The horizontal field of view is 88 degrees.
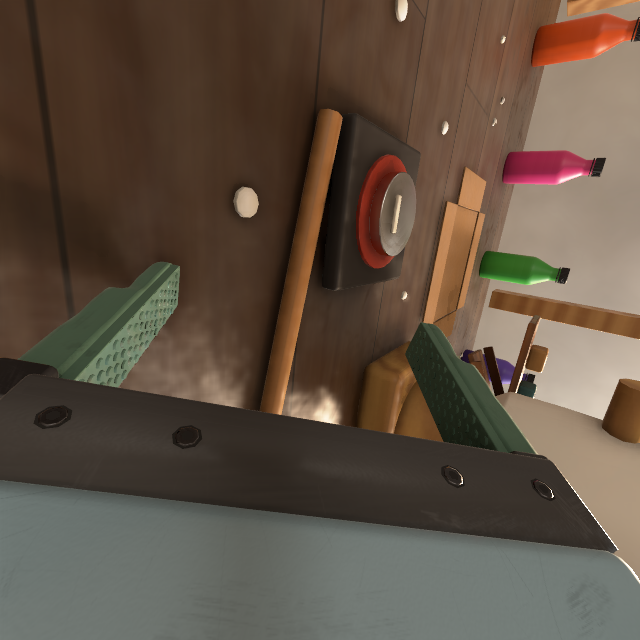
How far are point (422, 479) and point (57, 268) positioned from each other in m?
0.14

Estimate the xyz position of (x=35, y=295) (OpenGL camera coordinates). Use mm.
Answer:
(-103, 9, -118)

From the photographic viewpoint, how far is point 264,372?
231mm

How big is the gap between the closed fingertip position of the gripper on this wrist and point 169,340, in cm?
7.1

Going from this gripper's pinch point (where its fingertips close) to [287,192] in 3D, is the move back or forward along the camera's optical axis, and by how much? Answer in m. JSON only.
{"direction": "forward", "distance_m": 0.052}

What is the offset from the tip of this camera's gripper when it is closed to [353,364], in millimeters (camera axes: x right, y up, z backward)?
(43, -49, -189)

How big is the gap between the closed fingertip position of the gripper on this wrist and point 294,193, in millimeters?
97

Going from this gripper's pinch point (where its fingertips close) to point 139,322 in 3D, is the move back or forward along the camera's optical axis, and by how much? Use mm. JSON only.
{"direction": "back", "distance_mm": 46}

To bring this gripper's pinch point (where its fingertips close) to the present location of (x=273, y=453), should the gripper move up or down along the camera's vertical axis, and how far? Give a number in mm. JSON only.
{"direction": "down", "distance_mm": 26}

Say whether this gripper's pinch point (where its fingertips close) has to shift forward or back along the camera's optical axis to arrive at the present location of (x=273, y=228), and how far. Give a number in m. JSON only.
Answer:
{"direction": "forward", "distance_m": 0.050}

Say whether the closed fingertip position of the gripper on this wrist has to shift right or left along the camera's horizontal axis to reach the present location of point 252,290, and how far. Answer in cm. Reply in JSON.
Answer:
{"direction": "left", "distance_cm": 3.4}

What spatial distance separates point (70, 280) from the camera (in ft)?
0.41

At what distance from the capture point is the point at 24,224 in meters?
0.11

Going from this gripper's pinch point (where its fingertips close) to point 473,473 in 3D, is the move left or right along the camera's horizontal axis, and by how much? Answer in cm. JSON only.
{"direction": "right", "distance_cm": 3.9}

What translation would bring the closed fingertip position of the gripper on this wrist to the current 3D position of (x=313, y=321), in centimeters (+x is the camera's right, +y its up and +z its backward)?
(0.3, -0.4, -11.1)

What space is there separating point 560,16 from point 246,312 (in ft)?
7.03

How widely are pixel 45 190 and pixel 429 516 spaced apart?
149 millimetres

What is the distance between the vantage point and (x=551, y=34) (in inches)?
22.92

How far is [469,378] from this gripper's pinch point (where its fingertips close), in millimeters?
75

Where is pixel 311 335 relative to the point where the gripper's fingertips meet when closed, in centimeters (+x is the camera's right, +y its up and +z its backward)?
(0.1, -1.6, -11.4)
